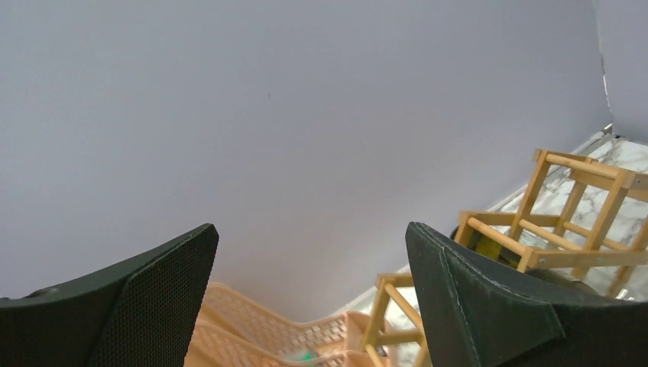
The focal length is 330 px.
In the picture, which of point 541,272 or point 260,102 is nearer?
point 541,272

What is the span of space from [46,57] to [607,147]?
105.3 centimetres

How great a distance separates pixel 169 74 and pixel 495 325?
0.56 metres

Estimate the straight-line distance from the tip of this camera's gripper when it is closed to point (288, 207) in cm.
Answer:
50.2

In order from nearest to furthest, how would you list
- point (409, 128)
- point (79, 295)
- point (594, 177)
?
point (79, 295)
point (594, 177)
point (409, 128)

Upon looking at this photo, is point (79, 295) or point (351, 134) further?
point (351, 134)

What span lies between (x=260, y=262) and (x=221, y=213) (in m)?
0.14

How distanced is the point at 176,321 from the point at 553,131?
85.8 centimetres

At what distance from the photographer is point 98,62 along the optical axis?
1.577ft

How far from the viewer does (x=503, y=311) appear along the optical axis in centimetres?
7.2

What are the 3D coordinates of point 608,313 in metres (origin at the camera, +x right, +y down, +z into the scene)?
(0.040, 0.018, 0.046)

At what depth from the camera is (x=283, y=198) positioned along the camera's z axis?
0.64 meters

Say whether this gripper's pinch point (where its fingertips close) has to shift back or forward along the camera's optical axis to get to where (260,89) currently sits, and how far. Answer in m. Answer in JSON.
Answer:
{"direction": "forward", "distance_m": 0.402}

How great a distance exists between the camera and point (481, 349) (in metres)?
0.08

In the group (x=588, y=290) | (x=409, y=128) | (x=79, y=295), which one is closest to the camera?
(x=79, y=295)

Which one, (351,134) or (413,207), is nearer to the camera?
(351,134)

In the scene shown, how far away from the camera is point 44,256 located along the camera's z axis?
56.8 cm

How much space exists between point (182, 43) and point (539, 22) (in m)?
0.65

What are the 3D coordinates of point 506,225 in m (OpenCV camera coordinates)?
(0.279, 0.058, 0.513)

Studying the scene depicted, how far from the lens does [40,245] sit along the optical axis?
56.0 cm

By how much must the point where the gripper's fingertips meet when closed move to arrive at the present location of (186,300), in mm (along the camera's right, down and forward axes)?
(-42, 21, -34)

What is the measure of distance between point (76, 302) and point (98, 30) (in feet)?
1.79

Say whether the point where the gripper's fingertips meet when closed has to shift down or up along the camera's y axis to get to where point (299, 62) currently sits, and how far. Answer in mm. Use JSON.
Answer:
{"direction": "up", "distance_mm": 227}

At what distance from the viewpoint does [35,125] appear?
1.618ft

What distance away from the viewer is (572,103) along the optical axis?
720 mm

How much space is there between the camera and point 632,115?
28.34 inches

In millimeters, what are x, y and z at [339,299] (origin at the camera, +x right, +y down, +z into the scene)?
(29, 260, 769)
